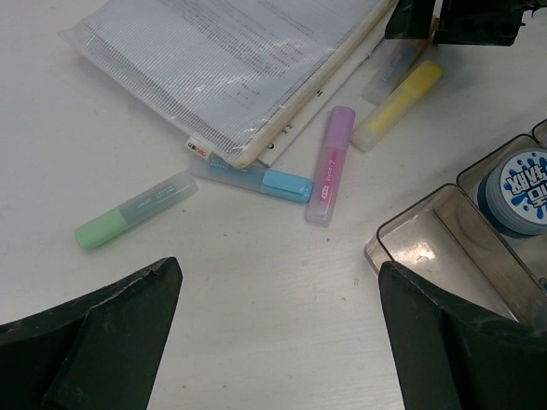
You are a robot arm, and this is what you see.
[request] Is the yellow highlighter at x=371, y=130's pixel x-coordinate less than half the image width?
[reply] no
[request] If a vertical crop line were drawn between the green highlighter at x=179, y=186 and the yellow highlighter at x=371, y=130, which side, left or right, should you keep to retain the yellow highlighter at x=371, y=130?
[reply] right
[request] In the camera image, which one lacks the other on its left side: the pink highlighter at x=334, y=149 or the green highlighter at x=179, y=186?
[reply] the green highlighter
